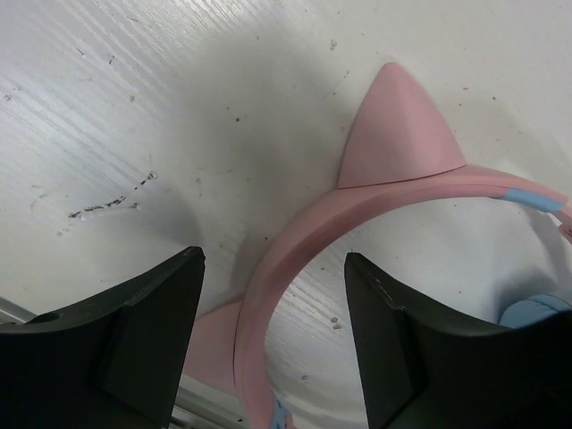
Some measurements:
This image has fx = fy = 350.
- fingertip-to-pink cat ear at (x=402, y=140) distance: 70 millimeters
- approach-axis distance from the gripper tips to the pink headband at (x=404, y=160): 18 millimeters
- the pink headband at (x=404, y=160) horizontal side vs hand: right
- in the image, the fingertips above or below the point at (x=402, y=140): below
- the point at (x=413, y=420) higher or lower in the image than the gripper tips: lower
